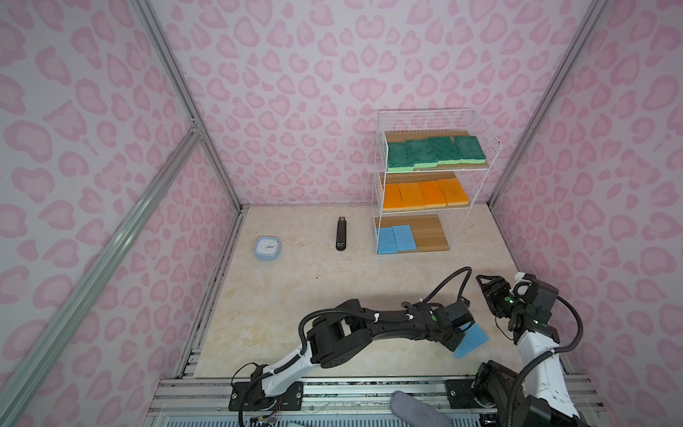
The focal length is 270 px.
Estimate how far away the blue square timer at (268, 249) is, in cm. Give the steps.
Real size ≈ 10.5 cm
Endpoints: (254, 249), (281, 249)
Size in the image = 281 − 254 = 27 px
Distance = focal length × real size / size in the image = 270 × 10.5 / 27 = 105.0 cm
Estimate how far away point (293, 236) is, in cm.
111.6
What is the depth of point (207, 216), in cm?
103.6
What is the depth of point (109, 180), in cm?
62.6
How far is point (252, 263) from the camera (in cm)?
103.3
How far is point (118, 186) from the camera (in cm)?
66.0
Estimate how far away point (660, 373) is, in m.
0.60
